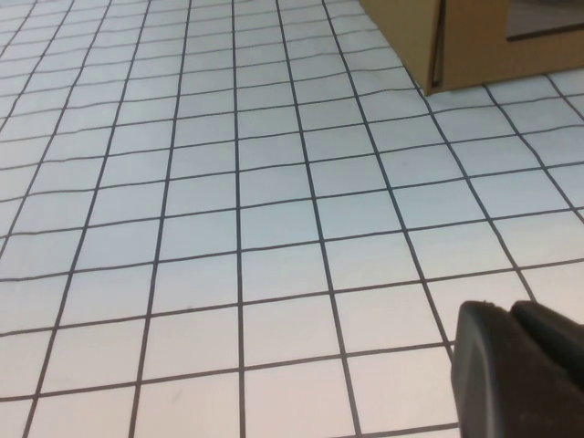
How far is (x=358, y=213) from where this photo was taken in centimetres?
33.1

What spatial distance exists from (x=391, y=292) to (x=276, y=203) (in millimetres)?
98

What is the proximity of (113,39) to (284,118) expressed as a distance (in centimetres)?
24.8

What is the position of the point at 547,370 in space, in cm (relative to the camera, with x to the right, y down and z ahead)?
(4.1, 2.3, 8.8)

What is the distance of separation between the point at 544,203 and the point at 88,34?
0.476 metres

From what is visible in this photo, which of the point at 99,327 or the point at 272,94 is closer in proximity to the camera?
the point at 99,327

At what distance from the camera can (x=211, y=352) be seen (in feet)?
0.876

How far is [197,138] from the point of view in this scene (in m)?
0.410

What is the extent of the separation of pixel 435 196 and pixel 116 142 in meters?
0.237

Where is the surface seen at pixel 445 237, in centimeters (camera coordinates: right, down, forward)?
(8.9, 0.6, 30.9)

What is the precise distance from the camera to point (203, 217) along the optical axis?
1.123 feet

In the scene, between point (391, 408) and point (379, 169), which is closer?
point (391, 408)

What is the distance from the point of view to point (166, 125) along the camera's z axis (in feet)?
1.404

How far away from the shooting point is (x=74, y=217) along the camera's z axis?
1.162 feet

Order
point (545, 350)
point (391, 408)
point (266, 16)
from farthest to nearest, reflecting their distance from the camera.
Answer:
point (266, 16), point (391, 408), point (545, 350)

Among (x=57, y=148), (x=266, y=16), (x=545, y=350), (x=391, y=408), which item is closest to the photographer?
(x=545, y=350)

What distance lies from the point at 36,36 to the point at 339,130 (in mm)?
379

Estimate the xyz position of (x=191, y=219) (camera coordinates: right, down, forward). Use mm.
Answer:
(-59, -4, 342)

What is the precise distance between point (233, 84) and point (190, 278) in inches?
8.71

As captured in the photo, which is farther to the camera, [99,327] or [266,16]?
[266,16]

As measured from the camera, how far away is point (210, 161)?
38.7 centimetres

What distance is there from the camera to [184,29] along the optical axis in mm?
566

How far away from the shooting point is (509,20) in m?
0.387
